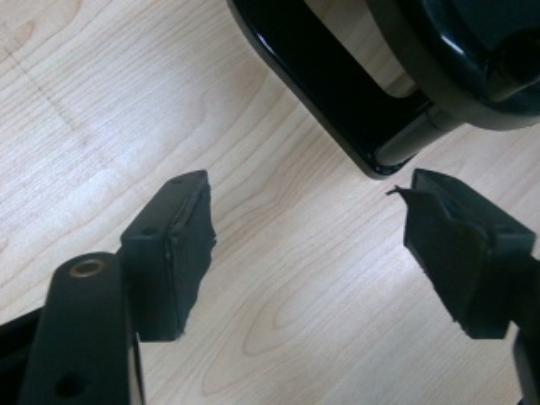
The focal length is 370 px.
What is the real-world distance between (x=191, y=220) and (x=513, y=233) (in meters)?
0.070

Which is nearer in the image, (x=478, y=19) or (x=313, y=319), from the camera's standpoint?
(x=478, y=19)

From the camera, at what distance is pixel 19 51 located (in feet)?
0.702

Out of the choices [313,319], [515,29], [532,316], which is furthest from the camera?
[313,319]

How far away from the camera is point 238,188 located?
0.212 meters

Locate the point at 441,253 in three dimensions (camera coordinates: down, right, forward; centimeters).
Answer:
(1.3, 4.3, 8.9)

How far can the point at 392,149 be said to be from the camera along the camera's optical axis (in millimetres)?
186

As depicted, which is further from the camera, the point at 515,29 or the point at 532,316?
the point at 515,29

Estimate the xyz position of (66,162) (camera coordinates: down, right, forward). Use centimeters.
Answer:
(-2.2, -11.3, 20.8)

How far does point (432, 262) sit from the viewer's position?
9.4 cm

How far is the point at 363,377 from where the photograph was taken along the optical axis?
0.663ft

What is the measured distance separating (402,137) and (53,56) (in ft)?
0.657

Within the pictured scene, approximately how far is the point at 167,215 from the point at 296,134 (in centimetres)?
14.5

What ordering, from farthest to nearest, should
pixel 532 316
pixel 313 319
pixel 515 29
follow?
pixel 313 319 > pixel 515 29 > pixel 532 316

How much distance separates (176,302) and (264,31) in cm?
18.4

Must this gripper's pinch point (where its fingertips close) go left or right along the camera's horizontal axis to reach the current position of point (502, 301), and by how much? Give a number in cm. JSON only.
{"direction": "right", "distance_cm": 4.1}

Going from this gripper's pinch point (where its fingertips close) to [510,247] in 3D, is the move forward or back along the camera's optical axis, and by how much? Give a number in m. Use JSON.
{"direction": "back", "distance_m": 0.036}

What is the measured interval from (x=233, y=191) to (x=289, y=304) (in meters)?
0.071

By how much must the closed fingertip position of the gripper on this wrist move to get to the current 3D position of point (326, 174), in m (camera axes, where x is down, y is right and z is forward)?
(-0.012, 0.025, 0.109)

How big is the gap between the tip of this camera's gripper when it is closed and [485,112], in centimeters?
6.8

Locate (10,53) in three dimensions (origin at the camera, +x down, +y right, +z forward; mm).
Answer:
(-85, -148, 213)

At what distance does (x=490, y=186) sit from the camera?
22.4 cm

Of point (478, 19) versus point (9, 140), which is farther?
point (9, 140)

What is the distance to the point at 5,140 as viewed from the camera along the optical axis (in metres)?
0.207

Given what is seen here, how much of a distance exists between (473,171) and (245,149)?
143 mm

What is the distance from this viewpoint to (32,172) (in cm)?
20.6

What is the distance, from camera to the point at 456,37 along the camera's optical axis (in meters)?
0.105
